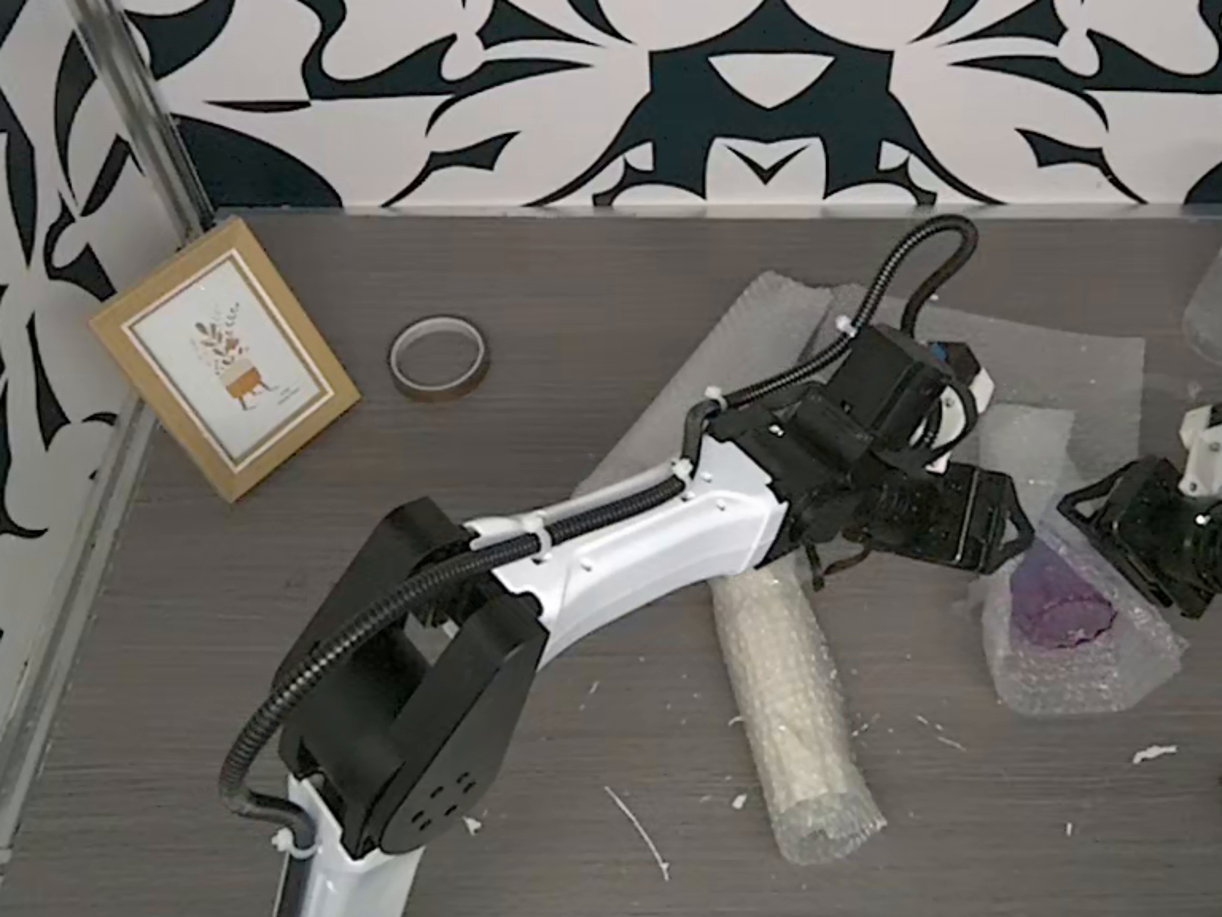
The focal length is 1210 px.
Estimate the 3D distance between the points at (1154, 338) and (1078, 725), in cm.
39.1
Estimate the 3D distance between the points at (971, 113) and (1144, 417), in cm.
34.1
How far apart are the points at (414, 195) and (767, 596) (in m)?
0.602
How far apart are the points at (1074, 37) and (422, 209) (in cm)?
67.1
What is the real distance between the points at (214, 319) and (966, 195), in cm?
74.0
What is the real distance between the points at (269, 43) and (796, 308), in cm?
54.2
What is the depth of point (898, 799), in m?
0.859
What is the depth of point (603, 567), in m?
0.546
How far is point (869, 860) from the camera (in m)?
0.829
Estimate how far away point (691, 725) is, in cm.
90.3
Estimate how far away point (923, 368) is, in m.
0.696
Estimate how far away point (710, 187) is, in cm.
125.1
